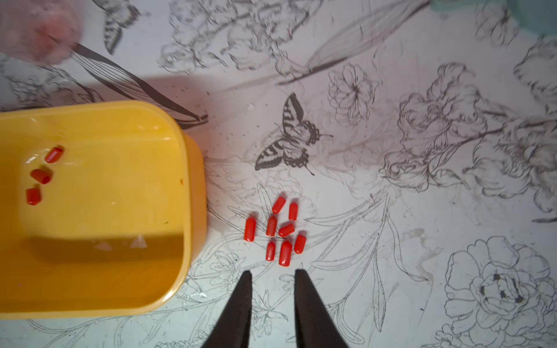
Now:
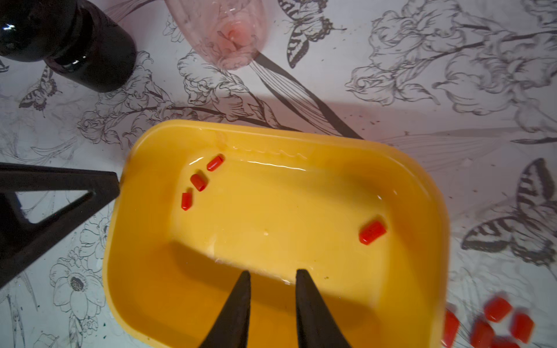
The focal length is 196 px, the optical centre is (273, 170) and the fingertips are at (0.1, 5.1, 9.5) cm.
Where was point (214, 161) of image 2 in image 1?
[51, 152]
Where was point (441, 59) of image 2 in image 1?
[223, 29]
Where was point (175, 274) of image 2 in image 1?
[35, 265]
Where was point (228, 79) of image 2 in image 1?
[54, 73]
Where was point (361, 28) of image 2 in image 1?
[161, 11]
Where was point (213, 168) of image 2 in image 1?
[53, 159]
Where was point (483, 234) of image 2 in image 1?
[266, 155]
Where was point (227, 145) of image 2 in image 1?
[60, 135]
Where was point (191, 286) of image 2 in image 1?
[56, 269]
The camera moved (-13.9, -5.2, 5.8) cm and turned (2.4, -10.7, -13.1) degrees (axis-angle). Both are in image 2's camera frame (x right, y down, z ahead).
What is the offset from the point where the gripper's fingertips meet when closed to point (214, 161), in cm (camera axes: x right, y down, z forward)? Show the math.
Same point in image 1: (51, 152)
Lens distortion: small
Corrected for the turn = (51, 152) rotated by (-2.4, 10.7, 13.1) degrees = (128, 125)
Disparity in x = 128 - 214 = -86 px
Pixels from centre = 128 - 273 = -145 px
Depth = (focal length * move right - pixels from centre * move ahead) / disparity = (196 * (-13.9) - (-145) * 5.8) / (-86) = (-2724.4 - (-841)) / (-86) = -1883.4 / (-86) = 21.9 cm
Right of the camera = (x - centre x) * depth / focal length = (214 - 273) * 21.9 / 196 = -6.6 cm
Down from the camera = (y - centre y) * depth / focal length = (161 - 170) * 21.9 / 196 = -1.0 cm
From the fingertips = (right, down, depth) - fingertips = (-6.6, -1.0, 21.9) - (0.1, 5.1, 9.5) = (-6.7, -6.1, 12.4) cm
Between the fingers? no
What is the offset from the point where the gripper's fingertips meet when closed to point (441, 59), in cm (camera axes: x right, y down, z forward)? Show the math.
Same point in image 1: (223, 29)
Lens distortion: small
Corrected for the turn = (223, 29) rotated by (-2.4, 10.7, 13.1) degrees = (292, 40)
Disparity in x = 292 - 441 = -149 px
Pixels from centre = 292 - 273 = 19 px
Depth = (focal length * move right - pixels from centre * move ahead) / disparity = (196 * (-13.9) - 19 * 5.8) / (-149) = (-2724.4 - 110.2) / (-149) = -2834.6 / (-149) = 19.0 cm
Right of the camera ~ 16.4 cm
Down from the camera ~ -10.1 cm
From the fingertips = (right, down, depth) - fingertips = (16.4, -10.1, 19.0) - (0.1, 5.1, 9.5) = (16.3, -15.2, 9.5) cm
Between the fingers? no
